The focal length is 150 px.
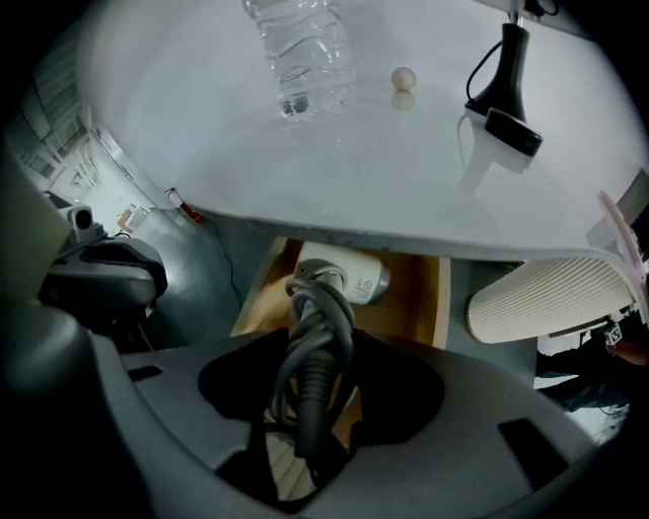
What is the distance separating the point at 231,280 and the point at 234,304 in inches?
7.41

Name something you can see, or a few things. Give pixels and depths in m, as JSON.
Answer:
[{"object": "open wooden drawer", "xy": [441, 305], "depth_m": 0.133}, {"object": "white hair dryer", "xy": [350, 275], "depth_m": 0.153}]

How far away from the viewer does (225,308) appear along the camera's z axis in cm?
92.8

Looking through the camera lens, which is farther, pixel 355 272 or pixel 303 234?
pixel 355 272

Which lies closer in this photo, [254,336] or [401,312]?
[254,336]

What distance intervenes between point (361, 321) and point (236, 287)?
3.375ft

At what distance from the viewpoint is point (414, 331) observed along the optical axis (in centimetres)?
17.4

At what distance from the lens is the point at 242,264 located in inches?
41.81

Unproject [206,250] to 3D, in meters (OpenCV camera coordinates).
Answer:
(-1.082, -0.046, 1.201)

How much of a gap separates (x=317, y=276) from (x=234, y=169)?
0.349 feet

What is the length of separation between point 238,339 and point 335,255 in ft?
0.362

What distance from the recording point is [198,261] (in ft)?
3.821

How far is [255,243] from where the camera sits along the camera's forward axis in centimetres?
112.2

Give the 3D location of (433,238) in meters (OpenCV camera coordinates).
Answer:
(0.027, -0.004, 0.034)

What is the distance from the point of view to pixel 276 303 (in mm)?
211

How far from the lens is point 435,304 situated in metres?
0.140

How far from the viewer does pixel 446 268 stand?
0.150 metres

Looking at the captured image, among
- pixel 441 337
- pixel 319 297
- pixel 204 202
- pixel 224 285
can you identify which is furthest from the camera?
pixel 224 285
